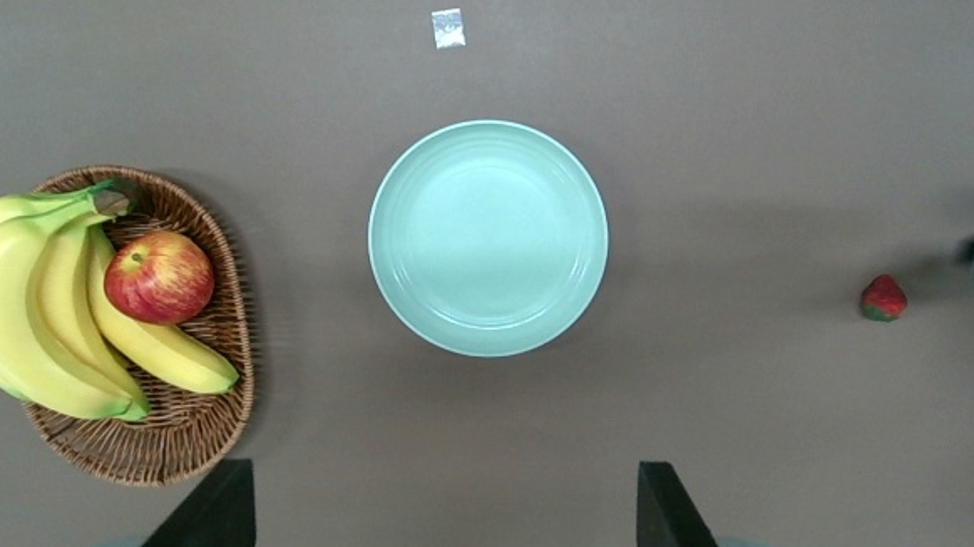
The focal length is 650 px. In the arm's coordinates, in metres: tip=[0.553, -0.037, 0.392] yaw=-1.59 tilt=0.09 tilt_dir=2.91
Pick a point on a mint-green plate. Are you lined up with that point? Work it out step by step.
Mint-green plate: pixel (489, 214)
Spot straight below the gripper: (486, 221)
Offset right in the picture ≈ 0.003 m
Offset up in the picture ≈ 0.006 m
Picture right, in the arm's axes = (cos(yaw), sin(yaw)) = (cos(-1.59), sin(-1.59)) = (-0.019, -1.000)
Picture up, in the arm's axes = (-sin(yaw), cos(yaw)) = (1.000, -0.019)
Move = offset right × picture right + offset up × picture up = 0.003 × (-0.019, -1.000) + 0.006 × (1.000, -0.019) = (0.006, -0.003) m
New position = tip + move = (0.553, -0.037) + (0.006, -0.003) = (0.559, -0.040) m
Distance to move = √(0.006² + (-0.003)²) = 0.007 m
Lined up (within 0.02 m)? 0.007 < 0.02, so yes
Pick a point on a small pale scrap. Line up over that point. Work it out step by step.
Small pale scrap: pixel (447, 25)
Spot straight below the gripper: (486, 221)
Offset right in the picture ≈ -0.029 m
Offset up in the picture ≈ 0.162 m
Picture right, in the arm's axes = (cos(yaw), sin(yaw)) = (cos(-1.59), sin(-1.59)) = (-0.019, -1.000)
Picture up, in the arm's axes = (-sin(yaw), cos(yaw)) = (1.000, -0.019)
Move = offset right × picture right + offset up × picture up = -0.029 × (-0.019, -1.000) + 0.162 × (1.000, -0.019) = (0.163, 0.026) m
New position = tip + move = (0.553, -0.037) + (0.163, 0.026) = (0.716, -0.011) m
Distance to move = √(0.163² + 0.026²) = 0.165 m
Lined up before the move (within 0.02 m)? 0.165 ≥ 0.02, so no
